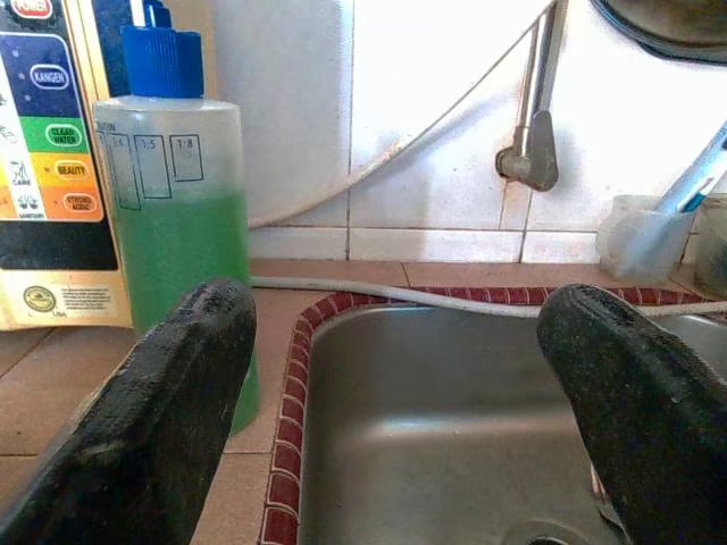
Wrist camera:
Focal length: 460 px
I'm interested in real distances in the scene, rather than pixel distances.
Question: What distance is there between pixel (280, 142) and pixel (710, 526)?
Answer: approx 420 millimetres

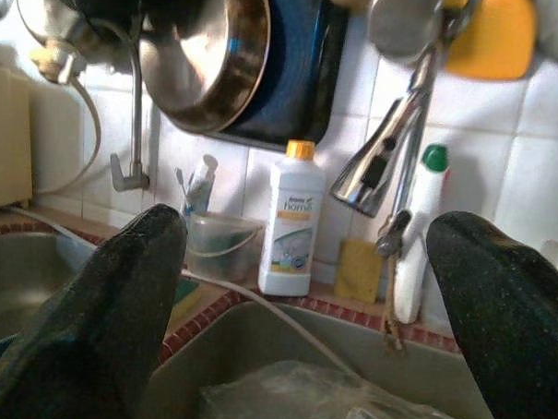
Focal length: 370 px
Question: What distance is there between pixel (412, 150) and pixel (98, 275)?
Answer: approx 482 millimetres

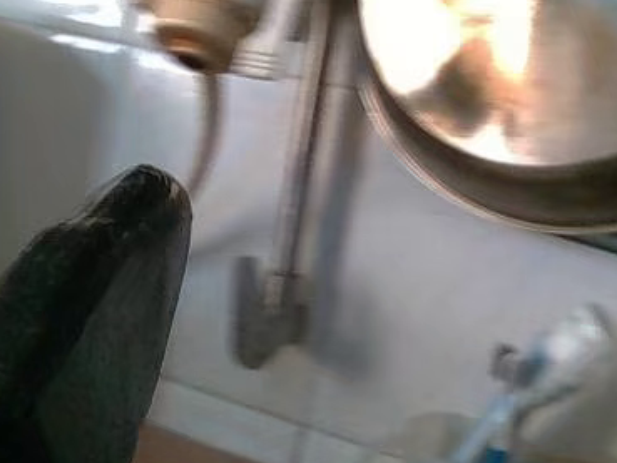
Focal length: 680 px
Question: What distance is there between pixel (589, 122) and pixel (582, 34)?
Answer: approx 43 millimetres

